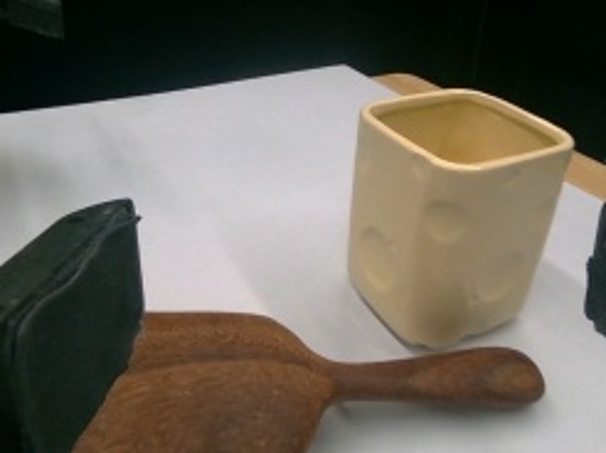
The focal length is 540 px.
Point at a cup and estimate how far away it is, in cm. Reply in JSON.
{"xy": [459, 168], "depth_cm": 21.7}
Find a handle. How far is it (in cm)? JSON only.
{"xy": [488, 377], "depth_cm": 23.2}
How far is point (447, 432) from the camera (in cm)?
23.5
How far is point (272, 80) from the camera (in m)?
0.629
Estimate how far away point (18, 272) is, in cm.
6.9
